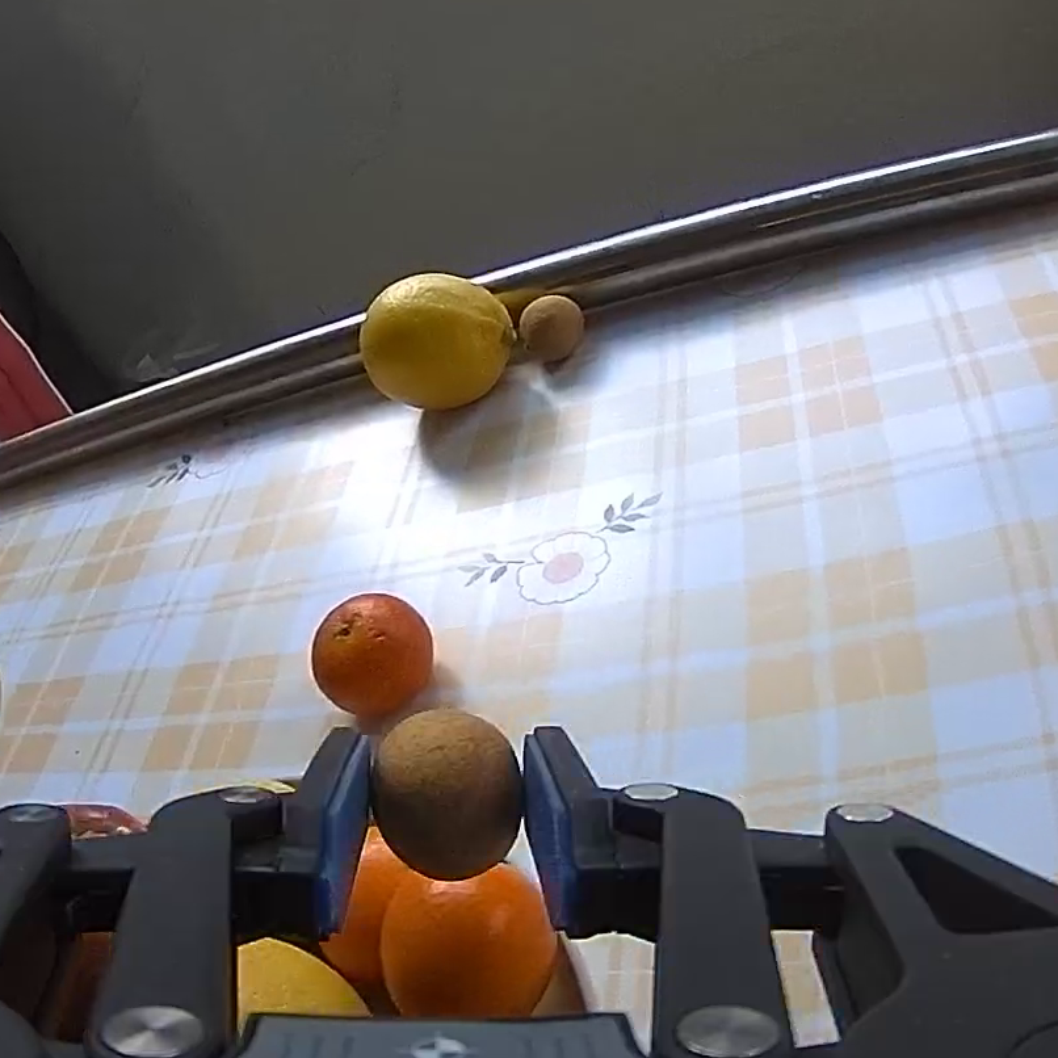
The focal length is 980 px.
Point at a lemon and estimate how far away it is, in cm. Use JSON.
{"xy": [436, 339], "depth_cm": 38.2}
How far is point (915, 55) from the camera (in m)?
1.151
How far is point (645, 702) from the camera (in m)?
0.261
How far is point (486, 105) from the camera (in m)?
1.367
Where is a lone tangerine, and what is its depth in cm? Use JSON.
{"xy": [370, 654], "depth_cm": 28.7}
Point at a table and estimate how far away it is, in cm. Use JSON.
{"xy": [1037, 496], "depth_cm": 24.1}
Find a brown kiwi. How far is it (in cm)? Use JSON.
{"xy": [449, 792], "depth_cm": 12.3}
